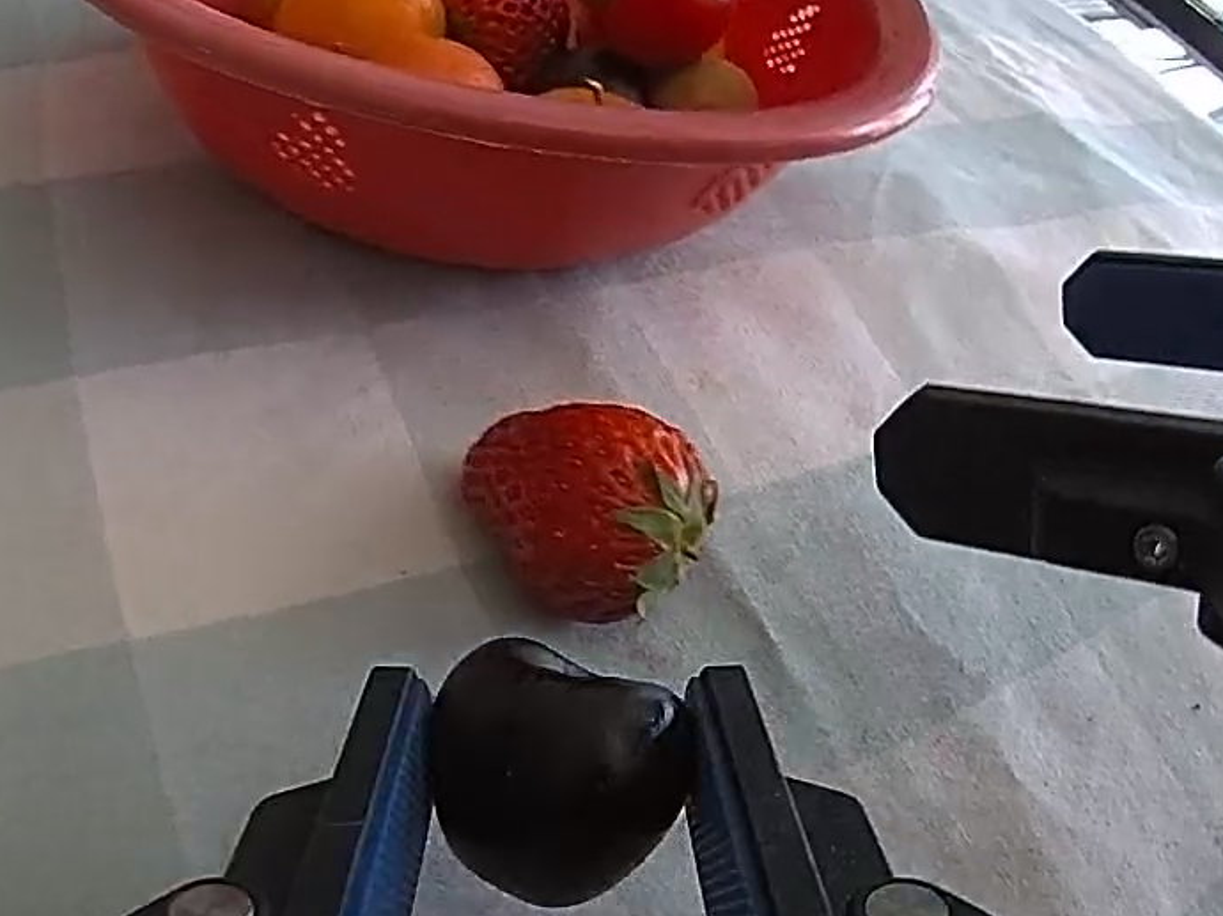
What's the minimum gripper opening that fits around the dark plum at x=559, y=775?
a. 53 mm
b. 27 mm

b

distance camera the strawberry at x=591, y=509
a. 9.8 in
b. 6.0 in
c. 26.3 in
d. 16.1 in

b

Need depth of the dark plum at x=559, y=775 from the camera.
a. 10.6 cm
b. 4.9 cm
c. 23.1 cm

a

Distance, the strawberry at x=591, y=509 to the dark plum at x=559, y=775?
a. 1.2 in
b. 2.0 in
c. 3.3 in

b

